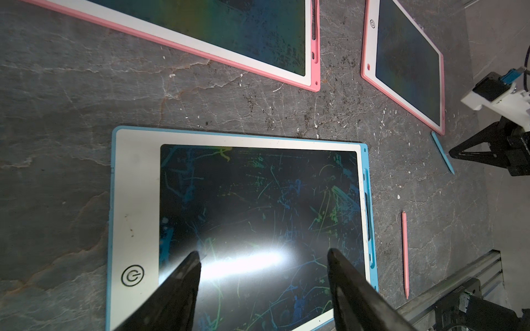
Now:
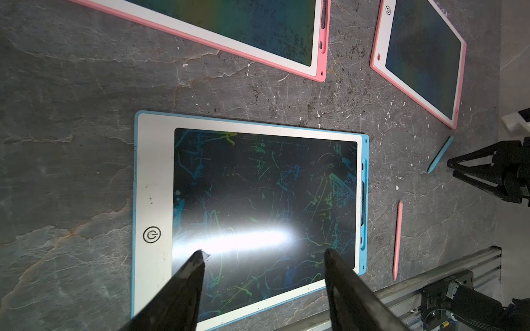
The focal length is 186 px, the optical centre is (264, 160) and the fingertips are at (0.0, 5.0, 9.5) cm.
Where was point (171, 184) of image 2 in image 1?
[156, 210]
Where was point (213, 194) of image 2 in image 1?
[207, 218]
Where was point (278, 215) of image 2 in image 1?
[282, 237]
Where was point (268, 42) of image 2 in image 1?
[260, 51]
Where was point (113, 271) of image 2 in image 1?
[81, 329]
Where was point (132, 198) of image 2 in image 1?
[108, 232]
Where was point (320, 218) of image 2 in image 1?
[326, 236]
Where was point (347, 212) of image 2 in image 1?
[354, 227]
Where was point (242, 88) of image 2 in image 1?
[236, 99]
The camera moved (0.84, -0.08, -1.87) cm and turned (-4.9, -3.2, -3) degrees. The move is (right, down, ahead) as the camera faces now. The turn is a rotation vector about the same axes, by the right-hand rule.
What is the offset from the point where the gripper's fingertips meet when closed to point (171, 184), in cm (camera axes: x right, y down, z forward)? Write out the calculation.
In image 1: (156, 210)
Lens distortion: small
With the camera's turn undone = (156, 210) rotated by (4.9, 3.2, 3) degrees = (169, 187)
Disparity in y = 187 − 184 = 3 px, too small to triangulate
Estimated depth ≈ 16.2 cm
Right of the camera = (x − centre x) × depth ÷ focal length = (171 − 264) × 16.2 ÷ 186 = -8.1 cm
Down from the camera = (y − centre y) × depth ÷ focal length = (184 − 160) × 16.2 ÷ 186 = 2.1 cm
Offset = (right, down, depth) − fingertips = (-8.1, 2.1, 16.2) − (0.0, 5.0, 9.5) = (-8.1, -2.9, 6.7) cm
Would the fingertips close on that exact spot? no
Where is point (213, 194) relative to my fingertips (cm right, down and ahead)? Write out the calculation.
In image 1: (207, 218)
Lens distortion: small
With the camera's turn undone = (207, 218) rotated by (4.9, 3.2, 3) degrees = (217, 198)
Disparity in x = 217 − 213 = 4 px, too small to triangulate
Estimated depth ≈ 17.8 cm
Right of the camera ≈ -4.8 cm
Down from the camera ≈ 3.1 cm
Offset = (right, down, depth) − fingertips = (-4.8, 3.1, 17.8) − (0.0, 5.0, 9.5) = (-4.8, -1.9, 8.3) cm
Would the fingertips close on that exact spot? no
